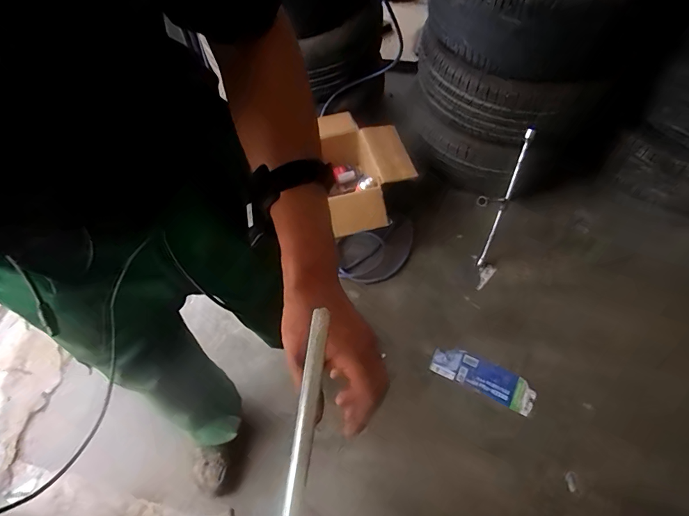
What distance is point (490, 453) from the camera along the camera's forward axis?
102.7 cm

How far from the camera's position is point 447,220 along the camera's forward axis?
1.280 m

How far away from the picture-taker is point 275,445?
3.342 feet

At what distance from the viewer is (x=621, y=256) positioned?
1228mm

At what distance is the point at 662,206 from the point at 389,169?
0.913 m

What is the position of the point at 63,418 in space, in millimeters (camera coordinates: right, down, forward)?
(-806, 462, 1123)

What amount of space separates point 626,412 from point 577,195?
2.574 ft

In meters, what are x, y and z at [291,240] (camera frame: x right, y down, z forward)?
(-0.047, -0.015, 0.353)

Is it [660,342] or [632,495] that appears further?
[660,342]

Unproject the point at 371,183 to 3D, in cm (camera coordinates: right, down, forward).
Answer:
(8.3, -23.2, 121.5)

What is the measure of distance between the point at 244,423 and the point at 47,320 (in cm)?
79.0

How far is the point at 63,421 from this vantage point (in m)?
1.119

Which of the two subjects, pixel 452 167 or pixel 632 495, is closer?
pixel 632 495

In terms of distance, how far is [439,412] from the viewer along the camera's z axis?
1.094 m

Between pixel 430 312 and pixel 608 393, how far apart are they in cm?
51.9

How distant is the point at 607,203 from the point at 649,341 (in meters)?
0.527

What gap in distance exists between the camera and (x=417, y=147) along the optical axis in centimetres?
143.9

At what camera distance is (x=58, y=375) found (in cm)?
117.1

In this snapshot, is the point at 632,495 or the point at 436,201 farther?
the point at 436,201

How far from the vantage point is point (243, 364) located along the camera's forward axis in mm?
1153

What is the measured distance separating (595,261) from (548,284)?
22.9 centimetres
